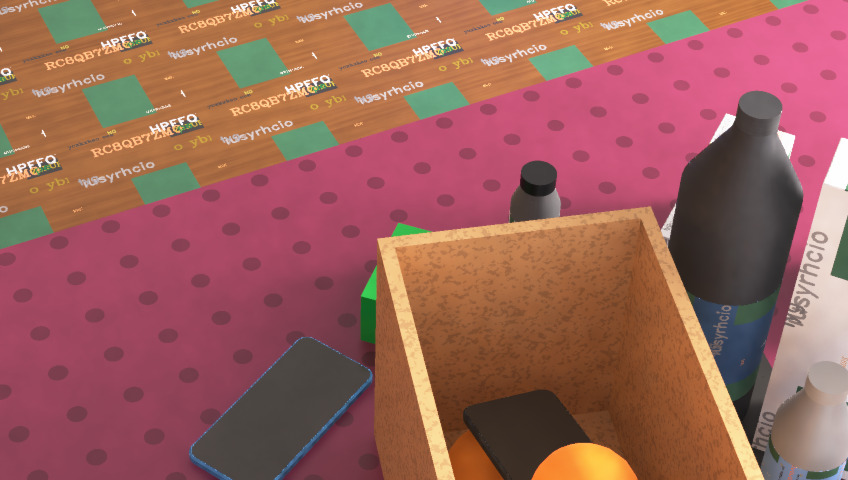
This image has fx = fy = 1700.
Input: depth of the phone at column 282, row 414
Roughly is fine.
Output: Roughly 4 feet.
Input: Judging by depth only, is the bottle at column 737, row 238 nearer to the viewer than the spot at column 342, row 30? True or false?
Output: true
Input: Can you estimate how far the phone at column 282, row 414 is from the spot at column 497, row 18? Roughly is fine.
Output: 5 feet or so.
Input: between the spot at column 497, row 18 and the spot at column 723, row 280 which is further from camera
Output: I'd go with the spot at column 497, row 18.
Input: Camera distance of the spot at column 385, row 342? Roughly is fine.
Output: It's about 4 feet away.
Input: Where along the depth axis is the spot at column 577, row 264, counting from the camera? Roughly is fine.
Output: Estimated at 4 feet.
